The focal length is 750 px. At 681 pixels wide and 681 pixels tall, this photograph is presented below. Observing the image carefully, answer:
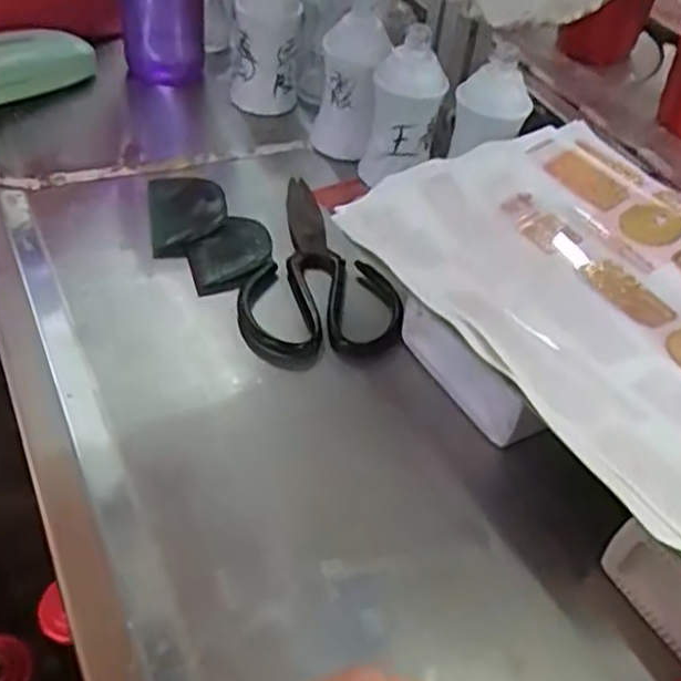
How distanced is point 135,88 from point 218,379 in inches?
14.62

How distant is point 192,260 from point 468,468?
0.771ft

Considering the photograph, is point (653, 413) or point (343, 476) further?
point (343, 476)

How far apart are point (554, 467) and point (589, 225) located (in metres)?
0.175

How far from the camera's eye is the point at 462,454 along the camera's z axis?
1.394ft

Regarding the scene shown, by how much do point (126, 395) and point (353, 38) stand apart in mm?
329

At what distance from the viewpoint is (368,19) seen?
568 millimetres

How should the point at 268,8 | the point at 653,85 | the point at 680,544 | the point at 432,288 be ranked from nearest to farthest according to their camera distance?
the point at 680,544 < the point at 432,288 < the point at 268,8 < the point at 653,85

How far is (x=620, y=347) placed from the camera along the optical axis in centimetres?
41.9

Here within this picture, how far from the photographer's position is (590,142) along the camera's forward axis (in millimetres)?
551

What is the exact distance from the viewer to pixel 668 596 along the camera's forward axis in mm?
339

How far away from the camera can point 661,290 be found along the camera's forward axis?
0.455 metres

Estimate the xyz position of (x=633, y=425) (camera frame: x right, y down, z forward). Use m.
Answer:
(0.145, 0.042, 0.368)

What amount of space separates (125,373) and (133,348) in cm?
2.2

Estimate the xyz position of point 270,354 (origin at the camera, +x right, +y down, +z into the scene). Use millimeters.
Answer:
(-43, 9, 460)

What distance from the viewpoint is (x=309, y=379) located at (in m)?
0.457

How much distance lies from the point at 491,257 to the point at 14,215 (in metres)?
0.330

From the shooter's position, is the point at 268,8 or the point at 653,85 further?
the point at 653,85

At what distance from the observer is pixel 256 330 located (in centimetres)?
46.8

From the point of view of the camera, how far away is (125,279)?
499mm

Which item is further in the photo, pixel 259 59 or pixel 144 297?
pixel 259 59

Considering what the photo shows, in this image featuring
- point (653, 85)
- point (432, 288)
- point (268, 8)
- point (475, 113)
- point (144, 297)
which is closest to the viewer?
point (432, 288)

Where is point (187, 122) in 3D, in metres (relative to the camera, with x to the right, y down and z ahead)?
(-0.138, -0.196, 0.688)
